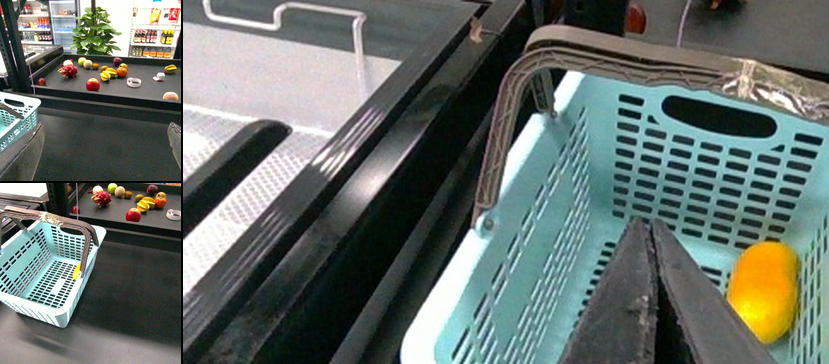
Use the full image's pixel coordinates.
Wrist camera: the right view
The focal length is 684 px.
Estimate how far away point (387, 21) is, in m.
0.858
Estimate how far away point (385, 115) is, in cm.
62.5
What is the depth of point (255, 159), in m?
0.564
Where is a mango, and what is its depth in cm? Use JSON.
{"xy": [764, 288], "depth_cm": 61.1}
